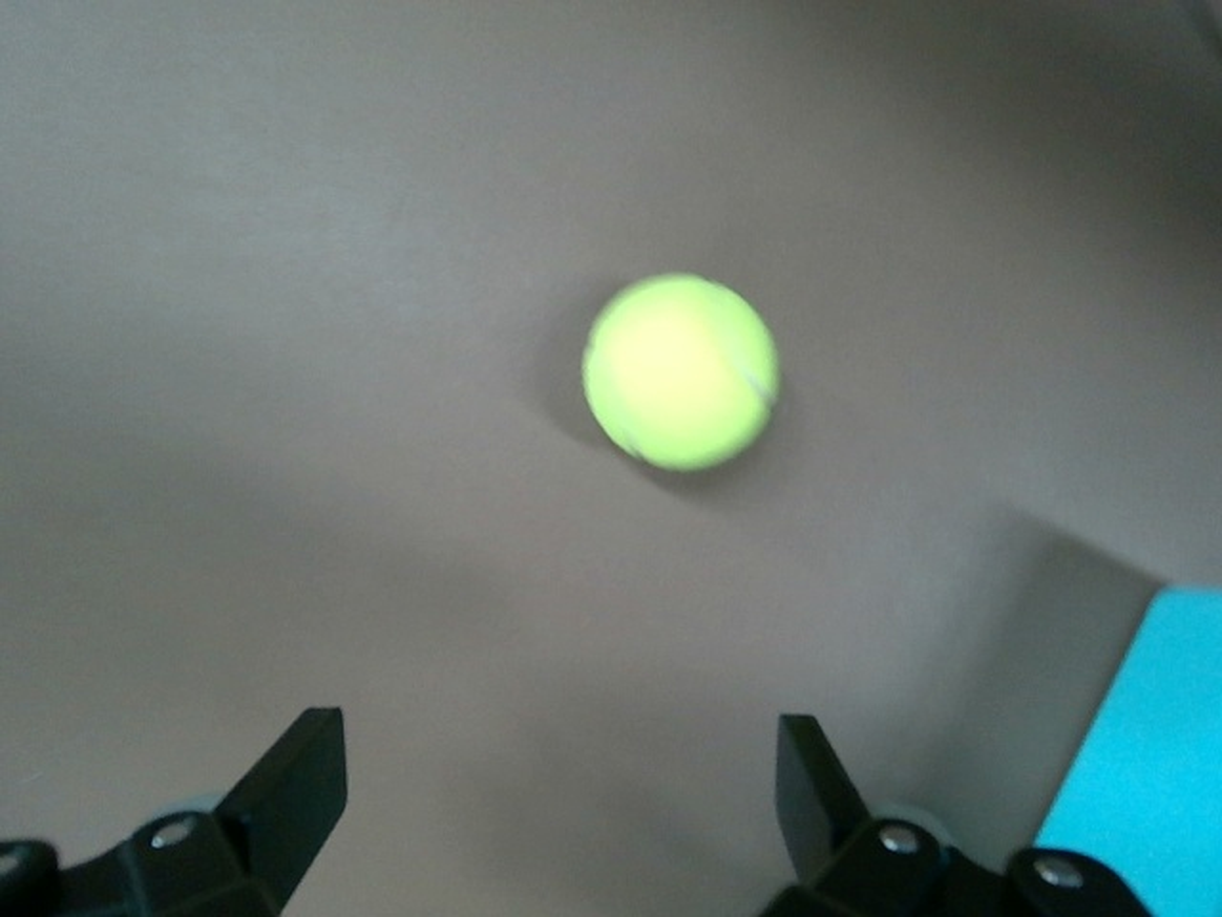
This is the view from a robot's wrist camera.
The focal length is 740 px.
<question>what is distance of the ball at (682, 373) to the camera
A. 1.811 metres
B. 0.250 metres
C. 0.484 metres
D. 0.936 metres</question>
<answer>B</answer>
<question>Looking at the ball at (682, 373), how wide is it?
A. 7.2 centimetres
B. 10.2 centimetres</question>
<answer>A</answer>
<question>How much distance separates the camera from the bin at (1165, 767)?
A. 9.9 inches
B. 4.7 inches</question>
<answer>A</answer>
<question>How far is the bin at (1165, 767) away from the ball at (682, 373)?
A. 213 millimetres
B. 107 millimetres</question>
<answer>A</answer>
